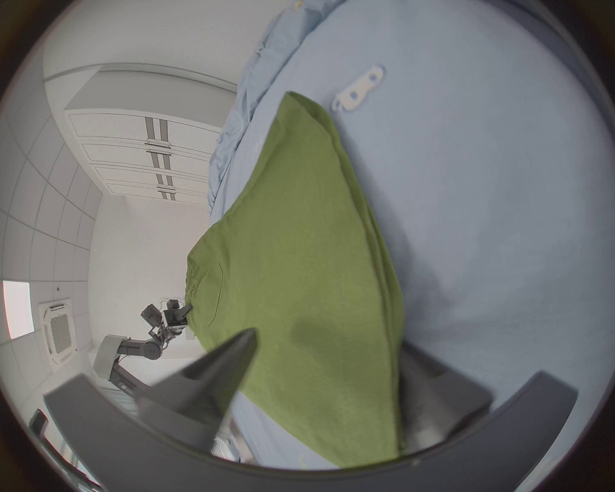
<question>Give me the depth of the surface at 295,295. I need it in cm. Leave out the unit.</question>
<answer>12.1</answer>
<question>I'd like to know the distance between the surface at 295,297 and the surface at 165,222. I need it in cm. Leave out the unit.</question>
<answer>312.4</answer>
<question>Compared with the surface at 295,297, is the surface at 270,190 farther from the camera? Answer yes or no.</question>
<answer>Yes.</answer>
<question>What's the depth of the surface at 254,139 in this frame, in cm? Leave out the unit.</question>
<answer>31.4</answer>
